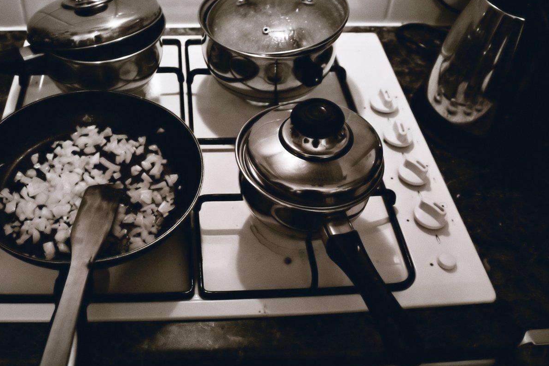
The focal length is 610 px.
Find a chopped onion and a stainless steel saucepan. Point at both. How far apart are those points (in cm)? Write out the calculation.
Chopped onion: at (70, 185), depth ≈ 69.1 cm
Stainless steel saucepan: at (271, 35), depth ≈ 75.2 cm
Difference in the image plane ≈ 29.4 cm
Depth difference = 75.2 - 69.1 = 6.1 cm
Straight-line distance = sqrt(difference in the image plane^2 + depth difference^2) = sqrt(29.4^2 + 6.1^2) = 30.0 cm
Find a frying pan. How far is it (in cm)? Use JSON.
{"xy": [59, 126], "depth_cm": 79.2}
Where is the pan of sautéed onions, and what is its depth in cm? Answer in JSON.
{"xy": [75, 161], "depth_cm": 72.3}
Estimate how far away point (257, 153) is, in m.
0.615
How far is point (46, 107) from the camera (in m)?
0.779
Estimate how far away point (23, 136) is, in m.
0.771
